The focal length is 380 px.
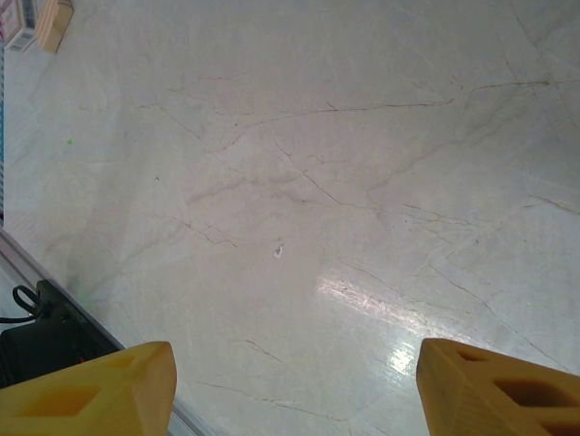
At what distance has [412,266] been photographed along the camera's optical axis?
18.9 centimetres

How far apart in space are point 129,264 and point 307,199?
21.2 centimetres

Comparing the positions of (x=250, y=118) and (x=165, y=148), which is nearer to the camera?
(x=250, y=118)

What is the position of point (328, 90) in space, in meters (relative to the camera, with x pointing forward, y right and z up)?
(0.209, 0.021, 0.069)

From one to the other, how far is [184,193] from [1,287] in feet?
1.623

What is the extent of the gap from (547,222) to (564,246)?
0.037 feet

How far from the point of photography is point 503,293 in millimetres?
165

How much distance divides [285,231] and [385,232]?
0.216ft

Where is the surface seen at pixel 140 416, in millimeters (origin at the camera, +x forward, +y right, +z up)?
(74, -29, -39)

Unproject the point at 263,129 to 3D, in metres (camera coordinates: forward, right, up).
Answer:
(0.240, -0.017, 0.055)

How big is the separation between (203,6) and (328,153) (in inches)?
5.81

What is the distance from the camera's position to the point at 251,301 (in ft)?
0.853

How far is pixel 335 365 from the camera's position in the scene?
22.2 centimetres

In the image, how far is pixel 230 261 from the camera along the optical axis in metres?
0.269

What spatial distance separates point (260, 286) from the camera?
0.253 meters

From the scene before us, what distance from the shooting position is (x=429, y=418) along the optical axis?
8.7cm

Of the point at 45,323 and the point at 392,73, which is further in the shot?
the point at 45,323

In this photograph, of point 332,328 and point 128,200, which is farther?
point 128,200

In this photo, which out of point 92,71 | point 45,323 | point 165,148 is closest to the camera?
point 165,148

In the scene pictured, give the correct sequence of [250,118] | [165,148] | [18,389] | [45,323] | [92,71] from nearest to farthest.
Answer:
[18,389] < [250,118] < [165,148] < [92,71] < [45,323]

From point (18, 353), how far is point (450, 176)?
0.420 meters

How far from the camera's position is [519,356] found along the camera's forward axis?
0.163 m

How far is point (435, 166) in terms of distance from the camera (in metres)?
0.178
